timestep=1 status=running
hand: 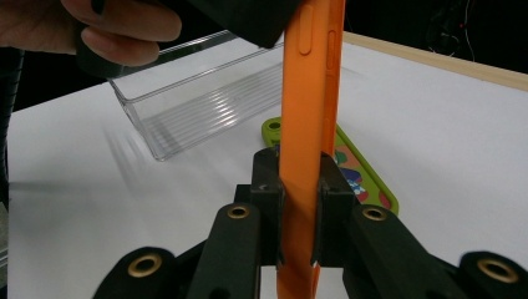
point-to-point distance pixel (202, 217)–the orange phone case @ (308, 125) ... 173mm.
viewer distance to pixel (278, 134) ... 275mm.
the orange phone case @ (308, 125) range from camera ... 72mm.
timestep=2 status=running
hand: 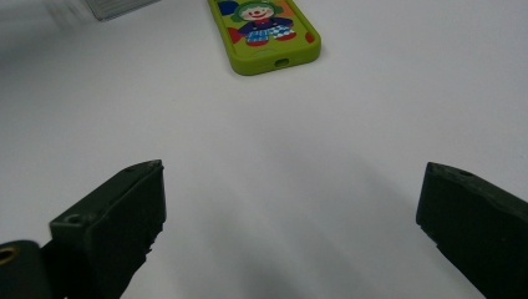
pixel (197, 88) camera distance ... 207mm.
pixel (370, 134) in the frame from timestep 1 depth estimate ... 275mm.
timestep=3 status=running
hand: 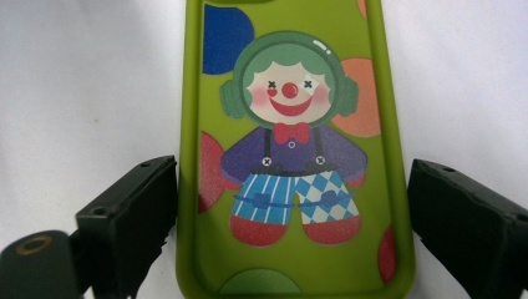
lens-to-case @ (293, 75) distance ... 98mm.
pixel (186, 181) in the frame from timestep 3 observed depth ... 90mm.
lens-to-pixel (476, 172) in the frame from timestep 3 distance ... 103mm.
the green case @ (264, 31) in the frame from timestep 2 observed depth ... 228mm.
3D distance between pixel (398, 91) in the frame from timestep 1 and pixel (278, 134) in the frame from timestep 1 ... 173mm.
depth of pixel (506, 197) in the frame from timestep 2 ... 64mm.
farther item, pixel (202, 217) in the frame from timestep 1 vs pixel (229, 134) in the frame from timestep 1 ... Pixel (229, 134) in the frame from timestep 1.
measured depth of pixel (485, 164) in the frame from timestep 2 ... 153mm.
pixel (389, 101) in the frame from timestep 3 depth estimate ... 95mm.
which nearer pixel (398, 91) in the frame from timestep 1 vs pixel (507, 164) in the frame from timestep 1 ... Pixel (507, 164) in the frame from timestep 1.
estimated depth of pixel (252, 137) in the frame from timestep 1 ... 293mm.
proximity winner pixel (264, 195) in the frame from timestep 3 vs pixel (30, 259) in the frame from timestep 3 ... Pixel (30, 259) in the frame from timestep 3.
